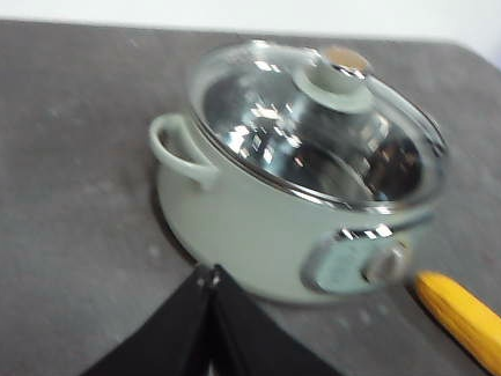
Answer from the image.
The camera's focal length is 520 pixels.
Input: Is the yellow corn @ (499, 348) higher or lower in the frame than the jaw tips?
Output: Lower.
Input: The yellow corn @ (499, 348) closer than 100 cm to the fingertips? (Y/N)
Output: Y.
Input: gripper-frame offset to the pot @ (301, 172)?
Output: Right by 10.0 cm, down by 12.3 cm, forward by 41.7 cm.
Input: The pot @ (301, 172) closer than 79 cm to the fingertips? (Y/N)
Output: Y.
